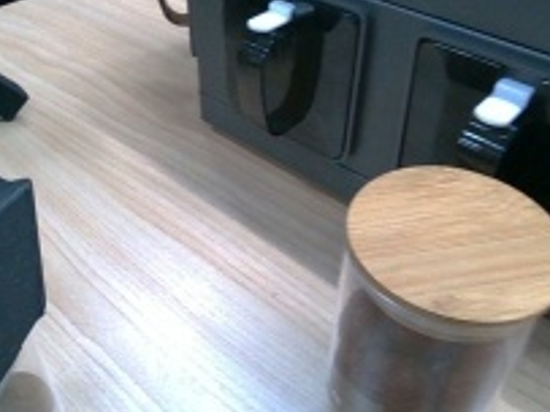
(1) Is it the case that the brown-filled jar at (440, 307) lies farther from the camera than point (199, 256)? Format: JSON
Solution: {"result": false}
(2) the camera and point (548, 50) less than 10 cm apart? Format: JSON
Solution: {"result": false}
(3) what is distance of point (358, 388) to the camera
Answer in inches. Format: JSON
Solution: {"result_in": 7.1}
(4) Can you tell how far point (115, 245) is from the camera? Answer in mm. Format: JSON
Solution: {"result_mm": 257}
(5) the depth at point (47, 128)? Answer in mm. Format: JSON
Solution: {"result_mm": 324}
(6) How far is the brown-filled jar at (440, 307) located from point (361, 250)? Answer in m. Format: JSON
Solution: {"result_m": 0.025}
